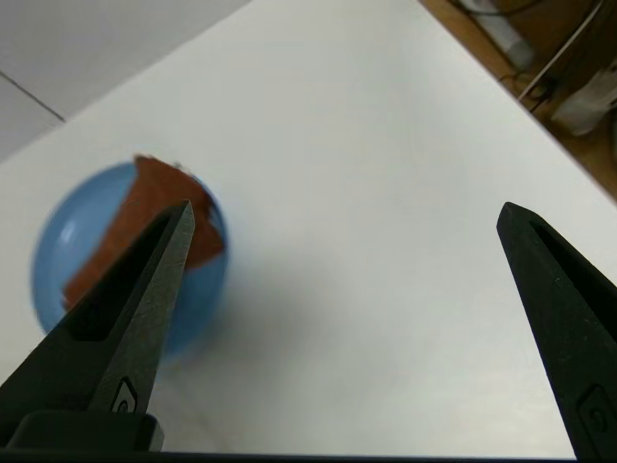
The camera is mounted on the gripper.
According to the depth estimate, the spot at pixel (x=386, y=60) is 447 millimetres from the camera.
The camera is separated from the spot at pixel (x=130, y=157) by 460 millimetres.
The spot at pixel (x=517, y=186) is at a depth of 385 millimetres.
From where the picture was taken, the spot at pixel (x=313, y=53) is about 464 millimetres away.
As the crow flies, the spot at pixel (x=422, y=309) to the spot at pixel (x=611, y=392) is 300 millimetres.
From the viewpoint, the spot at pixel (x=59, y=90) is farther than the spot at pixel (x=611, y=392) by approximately 385 millimetres.
